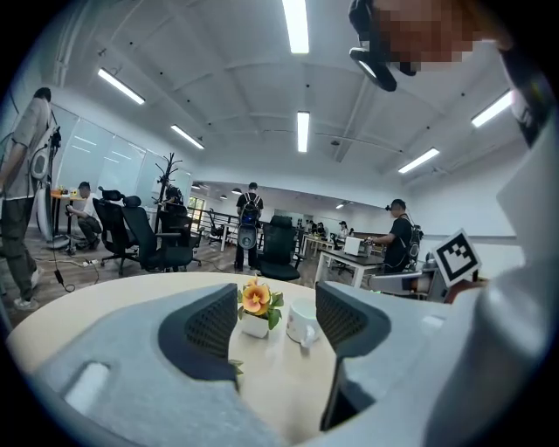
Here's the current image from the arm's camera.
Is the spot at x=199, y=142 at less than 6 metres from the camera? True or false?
true
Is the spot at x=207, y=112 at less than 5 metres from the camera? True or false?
true
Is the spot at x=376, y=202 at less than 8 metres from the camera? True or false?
true
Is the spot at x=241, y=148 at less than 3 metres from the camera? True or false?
false
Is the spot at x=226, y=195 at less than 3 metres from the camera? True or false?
false
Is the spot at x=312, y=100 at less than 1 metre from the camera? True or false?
false
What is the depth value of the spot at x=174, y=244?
1.53 metres
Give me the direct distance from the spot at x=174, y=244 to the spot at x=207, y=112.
3.68 metres
